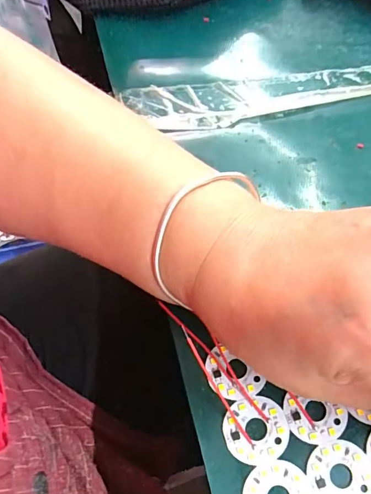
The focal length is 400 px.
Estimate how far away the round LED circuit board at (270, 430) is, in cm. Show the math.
Edges: (256, 396), (256, 466)
Physical size ≈ 3.3 cm
Size in the image = 466 - 396 = 70 px
Distance = focal length × physical size / size in the image = 400 × 3.3 / 70 = 18.9 cm
